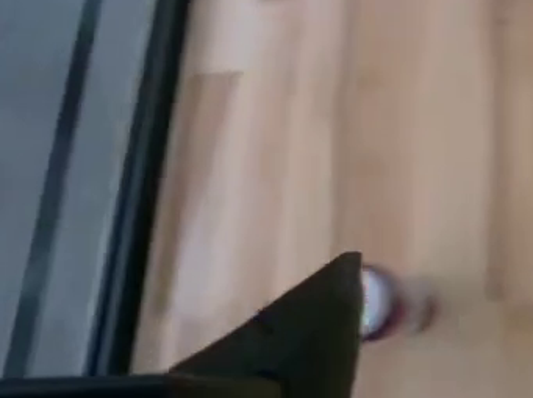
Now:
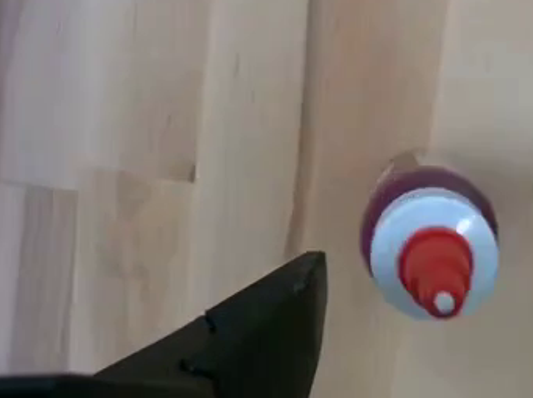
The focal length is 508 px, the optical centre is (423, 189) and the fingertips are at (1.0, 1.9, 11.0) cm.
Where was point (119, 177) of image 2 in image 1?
[232, 305]
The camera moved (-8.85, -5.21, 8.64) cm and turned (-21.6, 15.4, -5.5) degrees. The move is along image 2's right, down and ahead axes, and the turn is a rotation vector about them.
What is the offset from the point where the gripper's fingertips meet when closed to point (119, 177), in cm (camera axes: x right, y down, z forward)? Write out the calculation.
In image 1: (232, 305)
Lens distortion: small
With the camera's turn undone = (232, 305) rotated by (21.6, -15.4, 5.5) degrees = (53, 84)
Parallax in y = 84 - 177 = -93 px
Pixels from centre = 84 - 189 = -105 px
Depth = (focal length · move down - pixels from centre · move ahead) / parallax = (508 · (-5.21) - (-105) · 8.64) / (-93) = (-2646.68 - (-907.2)) / (-93) = -1739.48 / (-93) = 18.7 cm
Right of the camera = (x - centre x) · depth / focal length = (119 - 423) · 18.7 / 508 = -11.2 cm
Down from the camera = (y - centre y) · depth / focal length = (177 - 189) · 18.7 / 508 = -0.4 cm
Offset = (right, down, depth) - fingertips = (-11.2, -0.4, 18.7) - (1.0, 1.9, 11.0) = (-12.2, -2.3, 7.7) cm
Would closing now pinch that exact spot? no
